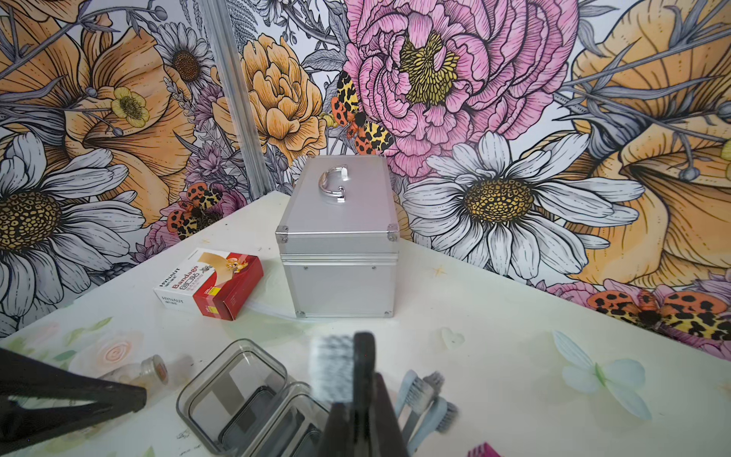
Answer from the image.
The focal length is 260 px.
Q: Work out how far the small bottle near (153, 368) is from the camera's viewpoint.
[A] 6.4 inches
[B] 3.3 inches
[C] 12.6 inches
A: C
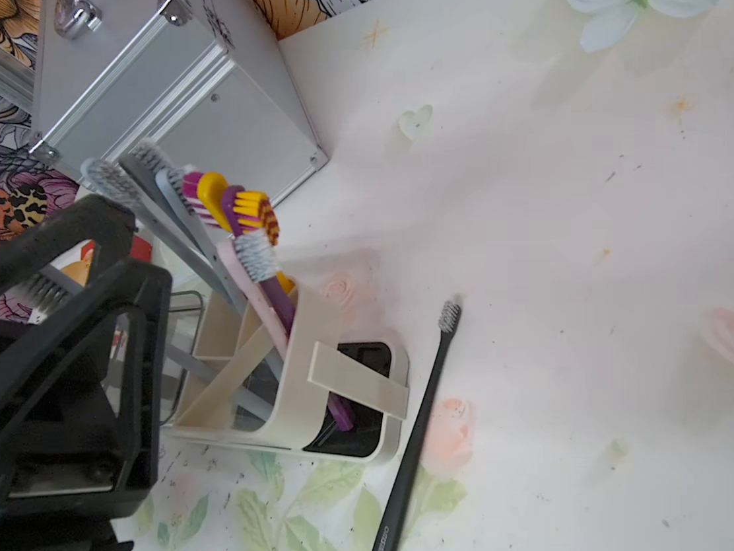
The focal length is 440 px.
Q: Work out how far the toothbrush holder near (314, 326) is from the camera's viewpoint.
[A] 27.8 inches
[B] 16.2 inches
[C] 9.4 inches
[D] 5.5 inches
A: C
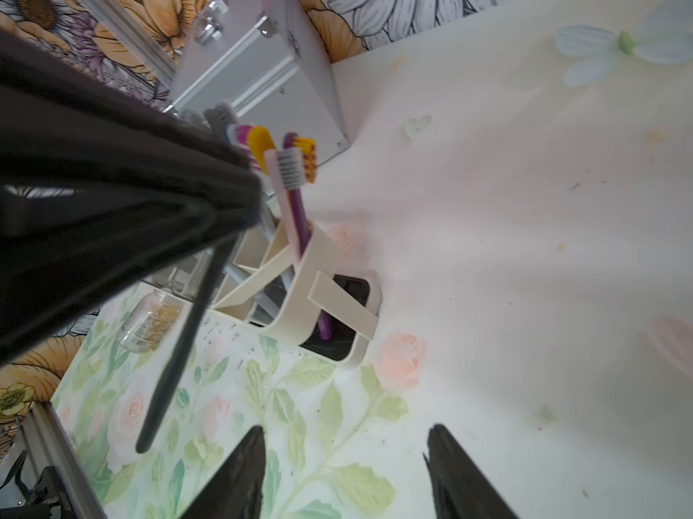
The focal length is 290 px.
Q: Work out how far the toothbrush holder near (324, 260) is from the camera's viewpoint.
[A] 3.7 inches
[B] 8.2 inches
A: B
